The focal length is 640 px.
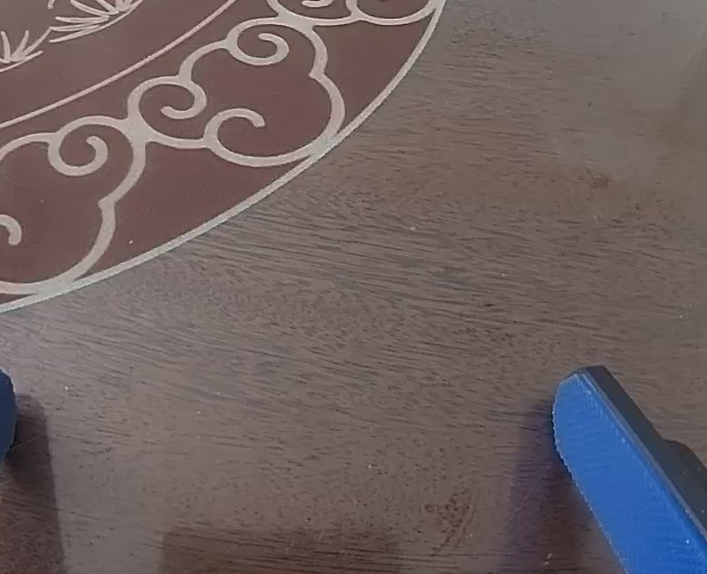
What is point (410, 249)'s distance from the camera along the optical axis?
5.35 inches

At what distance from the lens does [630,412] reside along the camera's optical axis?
0.321ft

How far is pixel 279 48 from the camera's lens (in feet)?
0.523

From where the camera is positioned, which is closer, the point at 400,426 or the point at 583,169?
the point at 400,426

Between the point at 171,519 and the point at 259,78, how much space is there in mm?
106

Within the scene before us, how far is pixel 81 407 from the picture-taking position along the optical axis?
0.371 feet

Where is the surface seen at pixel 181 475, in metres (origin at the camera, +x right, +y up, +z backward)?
(-0.030, -0.035, -0.110)

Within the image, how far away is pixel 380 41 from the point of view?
0.538 feet

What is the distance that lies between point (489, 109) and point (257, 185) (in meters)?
0.063

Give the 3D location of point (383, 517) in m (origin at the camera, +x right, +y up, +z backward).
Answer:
(0.006, -0.042, -0.111)

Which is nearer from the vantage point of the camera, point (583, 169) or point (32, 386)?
point (32, 386)

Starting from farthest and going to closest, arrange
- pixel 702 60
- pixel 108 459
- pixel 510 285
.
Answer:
1. pixel 702 60
2. pixel 510 285
3. pixel 108 459

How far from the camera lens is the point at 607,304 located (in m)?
0.134

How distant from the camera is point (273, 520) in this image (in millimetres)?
109

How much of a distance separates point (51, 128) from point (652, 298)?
0.149m

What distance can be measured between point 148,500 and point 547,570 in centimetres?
7.4

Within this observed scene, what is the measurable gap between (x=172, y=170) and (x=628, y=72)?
13.2 cm

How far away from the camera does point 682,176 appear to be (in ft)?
0.503

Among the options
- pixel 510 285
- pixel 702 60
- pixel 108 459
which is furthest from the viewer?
pixel 702 60

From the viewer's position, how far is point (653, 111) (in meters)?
0.163

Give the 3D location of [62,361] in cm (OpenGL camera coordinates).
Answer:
(-5.6, -1.6, -11.6)

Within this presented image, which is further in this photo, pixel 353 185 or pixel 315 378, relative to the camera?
pixel 353 185

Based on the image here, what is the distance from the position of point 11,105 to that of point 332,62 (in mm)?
85
